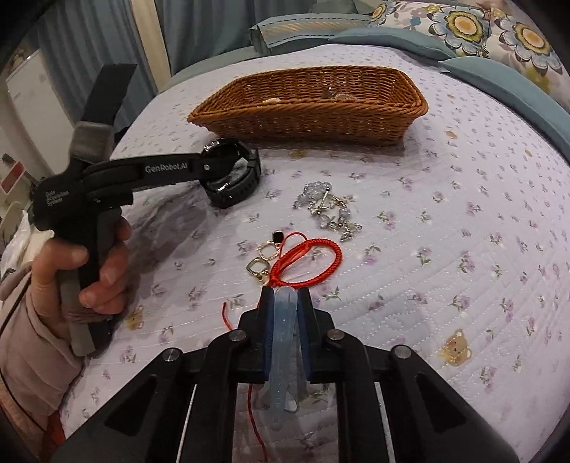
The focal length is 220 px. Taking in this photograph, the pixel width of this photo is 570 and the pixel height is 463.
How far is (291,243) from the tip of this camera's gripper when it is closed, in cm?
4.6

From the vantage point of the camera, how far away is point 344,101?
168mm

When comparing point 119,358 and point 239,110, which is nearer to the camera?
point 119,358

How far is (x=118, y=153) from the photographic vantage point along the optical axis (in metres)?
0.37

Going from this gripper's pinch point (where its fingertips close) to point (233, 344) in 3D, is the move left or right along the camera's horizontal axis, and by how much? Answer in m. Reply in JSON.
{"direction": "left", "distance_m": 0.020}

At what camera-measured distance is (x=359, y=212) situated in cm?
16.6

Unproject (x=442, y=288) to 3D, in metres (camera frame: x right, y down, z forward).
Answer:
(0.104, 0.034, 0.113)

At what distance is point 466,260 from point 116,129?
8.964 feet

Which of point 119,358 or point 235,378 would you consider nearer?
point 235,378

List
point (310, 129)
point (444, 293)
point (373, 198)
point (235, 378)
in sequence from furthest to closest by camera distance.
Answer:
point (310, 129), point (373, 198), point (444, 293), point (235, 378)

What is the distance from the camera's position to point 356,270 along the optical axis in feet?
0.45

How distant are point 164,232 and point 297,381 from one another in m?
0.17

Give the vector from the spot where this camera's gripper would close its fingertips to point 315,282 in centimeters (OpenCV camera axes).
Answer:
(1.9, -0.8, 0.8)

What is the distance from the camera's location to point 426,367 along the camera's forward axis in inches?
2.12

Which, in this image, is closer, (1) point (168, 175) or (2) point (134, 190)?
(2) point (134, 190)

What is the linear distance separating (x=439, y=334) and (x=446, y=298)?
2.5cm

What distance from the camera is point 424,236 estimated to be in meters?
0.14

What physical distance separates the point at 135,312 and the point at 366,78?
41.8cm

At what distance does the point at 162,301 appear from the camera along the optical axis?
0.471 feet

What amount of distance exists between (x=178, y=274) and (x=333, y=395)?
13.9 cm

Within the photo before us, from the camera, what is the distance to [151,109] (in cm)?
55.9

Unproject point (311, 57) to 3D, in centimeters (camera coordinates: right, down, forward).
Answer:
(10.3, -67.2, 60.8)

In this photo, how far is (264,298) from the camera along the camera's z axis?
0.356 feet

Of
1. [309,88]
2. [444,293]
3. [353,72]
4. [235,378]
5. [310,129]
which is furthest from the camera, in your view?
[309,88]

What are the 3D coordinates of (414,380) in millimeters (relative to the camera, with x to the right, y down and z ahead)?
(42, 46, 50)

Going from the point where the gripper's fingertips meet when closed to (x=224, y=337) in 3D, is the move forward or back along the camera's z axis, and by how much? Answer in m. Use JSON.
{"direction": "back", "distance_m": 0.053}

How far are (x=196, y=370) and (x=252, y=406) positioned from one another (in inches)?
2.16
